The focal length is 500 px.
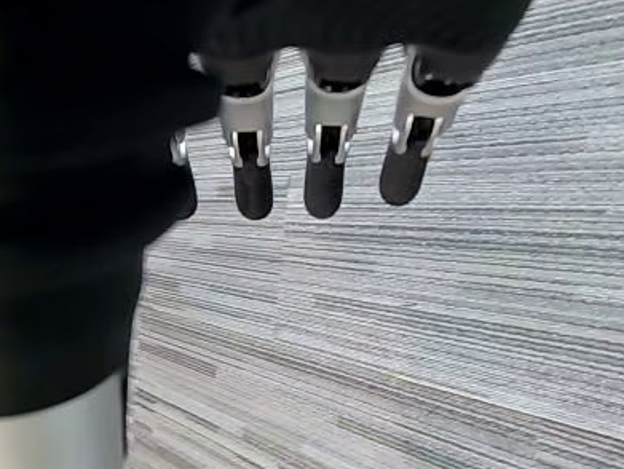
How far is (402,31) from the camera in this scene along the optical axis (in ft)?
0.269

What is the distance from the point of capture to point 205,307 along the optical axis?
94.7 cm

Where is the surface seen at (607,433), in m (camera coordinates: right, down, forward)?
(0.304, 0.209, 0.558)

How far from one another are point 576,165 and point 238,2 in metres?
0.611

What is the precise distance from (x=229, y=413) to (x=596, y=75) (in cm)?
71.4

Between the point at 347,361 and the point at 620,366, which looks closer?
the point at 620,366

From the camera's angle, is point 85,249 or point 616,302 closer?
point 85,249

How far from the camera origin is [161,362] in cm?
101.5

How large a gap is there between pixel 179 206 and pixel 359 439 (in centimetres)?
72.6

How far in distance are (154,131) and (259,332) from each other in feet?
2.699

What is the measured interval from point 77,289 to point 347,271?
0.715 m

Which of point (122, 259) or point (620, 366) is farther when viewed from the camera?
point (620, 366)

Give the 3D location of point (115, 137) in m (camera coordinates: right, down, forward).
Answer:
(-0.022, -0.011, 0.056)

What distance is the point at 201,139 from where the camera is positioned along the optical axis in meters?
0.984

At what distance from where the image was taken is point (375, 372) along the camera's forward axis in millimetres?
721

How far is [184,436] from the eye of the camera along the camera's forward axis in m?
0.959

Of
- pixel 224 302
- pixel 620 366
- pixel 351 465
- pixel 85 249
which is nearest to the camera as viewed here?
pixel 85 249

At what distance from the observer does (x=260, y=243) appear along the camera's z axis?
0.874 meters

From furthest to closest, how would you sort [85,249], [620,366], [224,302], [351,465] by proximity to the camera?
[224,302] > [351,465] > [620,366] > [85,249]

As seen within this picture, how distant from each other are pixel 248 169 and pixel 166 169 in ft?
0.350

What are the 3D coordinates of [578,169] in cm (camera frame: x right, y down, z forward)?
(27.6, -6.3, 60.4)

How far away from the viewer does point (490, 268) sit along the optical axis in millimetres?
646

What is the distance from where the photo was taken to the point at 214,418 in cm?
90.9
